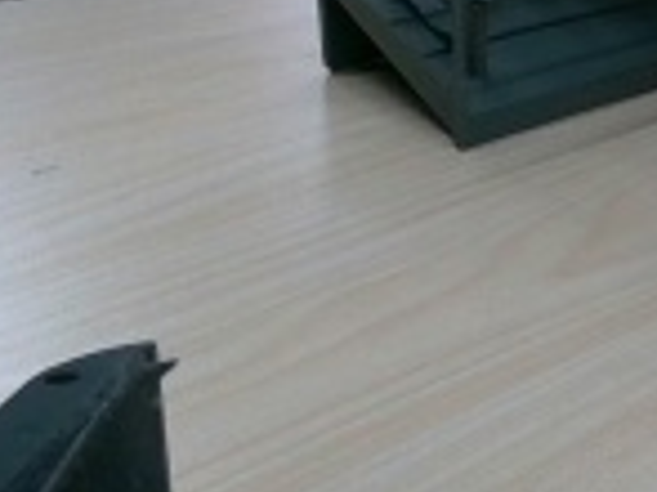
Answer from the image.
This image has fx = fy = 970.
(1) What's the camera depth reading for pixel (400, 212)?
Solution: In this image, the depth of pixel (400, 212) is roughly 12.4 inches.
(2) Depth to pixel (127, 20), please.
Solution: Relative to the camera, pixel (127, 20) sits at a depth of 19.3 inches.
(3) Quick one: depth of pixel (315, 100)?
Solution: Pixel (315, 100) appears at a camera distance of 15.7 inches.
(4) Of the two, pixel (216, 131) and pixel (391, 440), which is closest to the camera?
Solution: Of pixel (216, 131) and pixel (391, 440), nearest the camera position is pixel (391, 440).
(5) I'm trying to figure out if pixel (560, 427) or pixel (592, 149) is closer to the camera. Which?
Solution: Of pixel (560, 427) and pixel (592, 149), nearest the camera position is pixel (560, 427).
